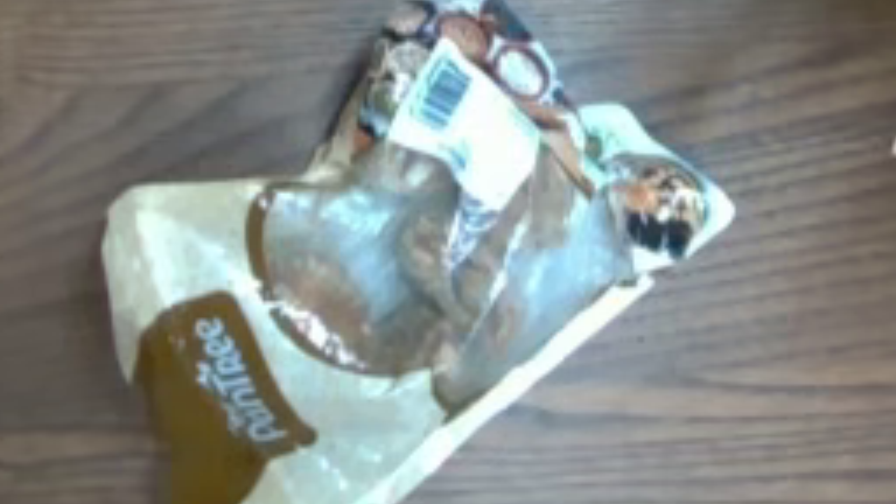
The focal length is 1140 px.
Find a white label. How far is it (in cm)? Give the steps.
Pixel: (460, 124)
Endpoints: (414, 87), (530, 172)
Size in the image = sqrt((530 - 414)**2 + (172 - 87)**2) = 144 px
True size ~ 4.8 cm
Depth = focal length * true size / size in the image = 1140 * 4.8 / 144 = 38.0 cm
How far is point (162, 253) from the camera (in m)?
0.37
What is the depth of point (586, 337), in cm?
41.4
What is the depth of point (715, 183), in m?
0.43
